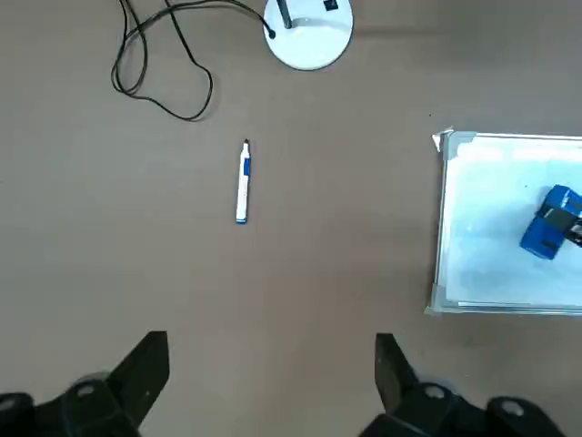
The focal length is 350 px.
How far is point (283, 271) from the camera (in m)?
0.593
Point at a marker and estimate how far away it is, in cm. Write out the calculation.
Location: (245, 155)
Endpoints: (240, 223), (246, 140)
Size in the image = √((246 − 240)² + (223 − 140)²) = 83 px
Physical size ≈ 13.5 cm
Distance from the camera = focal length × physical size / size in the image = 350 × 13.5 / 83 = 56.9 cm
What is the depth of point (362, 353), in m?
0.606
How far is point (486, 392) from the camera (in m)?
0.611
